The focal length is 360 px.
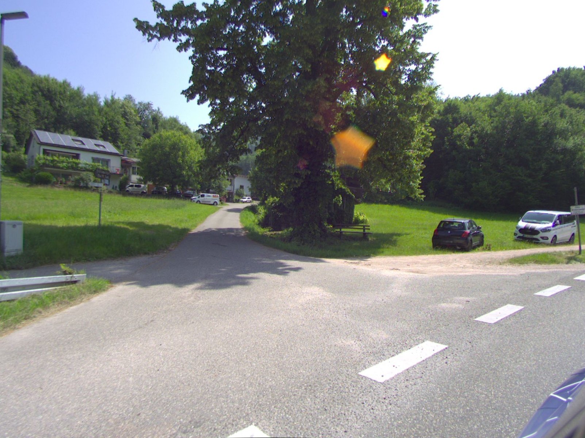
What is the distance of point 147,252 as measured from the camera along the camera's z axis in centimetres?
1238

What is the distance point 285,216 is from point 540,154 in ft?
129

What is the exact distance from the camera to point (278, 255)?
42.2 ft

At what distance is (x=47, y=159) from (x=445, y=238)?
5638 cm

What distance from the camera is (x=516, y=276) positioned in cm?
983

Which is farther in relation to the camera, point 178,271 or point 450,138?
point 450,138

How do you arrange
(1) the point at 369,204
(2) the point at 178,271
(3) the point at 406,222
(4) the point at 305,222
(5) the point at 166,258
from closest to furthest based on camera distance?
(2) the point at 178,271 → (5) the point at 166,258 → (4) the point at 305,222 → (3) the point at 406,222 → (1) the point at 369,204

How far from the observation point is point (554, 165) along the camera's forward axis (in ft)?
166

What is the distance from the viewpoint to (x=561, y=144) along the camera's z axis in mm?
49438

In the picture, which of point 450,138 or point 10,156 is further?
point 10,156

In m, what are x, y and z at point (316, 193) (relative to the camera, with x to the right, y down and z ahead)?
(1.38, -1.43, 21.25)

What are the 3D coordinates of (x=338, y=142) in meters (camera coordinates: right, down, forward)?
(2.36, -3.81, 18.88)

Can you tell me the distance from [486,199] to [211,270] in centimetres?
4712

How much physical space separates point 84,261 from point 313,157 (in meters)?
13.7

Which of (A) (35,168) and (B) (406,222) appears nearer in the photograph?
(B) (406,222)

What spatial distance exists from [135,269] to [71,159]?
57599mm

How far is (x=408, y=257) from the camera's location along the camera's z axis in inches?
558

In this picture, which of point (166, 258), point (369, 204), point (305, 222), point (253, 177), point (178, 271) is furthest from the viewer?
point (253, 177)

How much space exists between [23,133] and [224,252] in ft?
238

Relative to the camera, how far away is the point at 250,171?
5502 cm

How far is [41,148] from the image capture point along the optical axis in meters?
52.8

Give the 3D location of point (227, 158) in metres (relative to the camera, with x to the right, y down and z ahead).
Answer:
(-3.98, -3.56, 21.82)

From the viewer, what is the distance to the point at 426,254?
1540 cm
